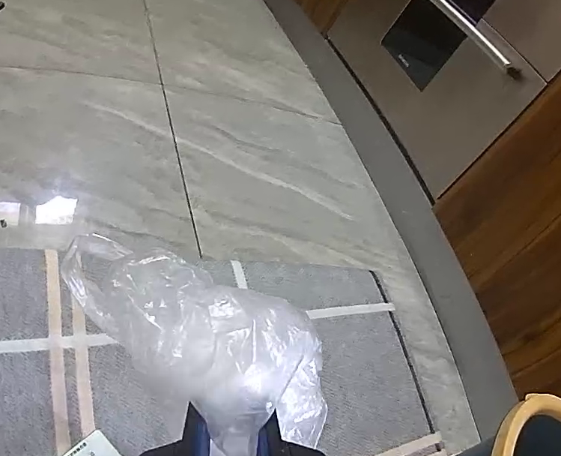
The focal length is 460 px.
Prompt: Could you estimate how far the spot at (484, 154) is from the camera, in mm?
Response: 744 mm.

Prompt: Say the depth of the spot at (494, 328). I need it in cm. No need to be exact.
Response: 70 cm.

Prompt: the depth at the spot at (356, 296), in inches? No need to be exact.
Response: 15 in.

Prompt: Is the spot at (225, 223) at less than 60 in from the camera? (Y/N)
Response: Y.

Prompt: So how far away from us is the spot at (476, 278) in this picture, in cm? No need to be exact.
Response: 74 cm.

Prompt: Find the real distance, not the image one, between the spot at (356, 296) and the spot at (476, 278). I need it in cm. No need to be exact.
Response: 46 cm.

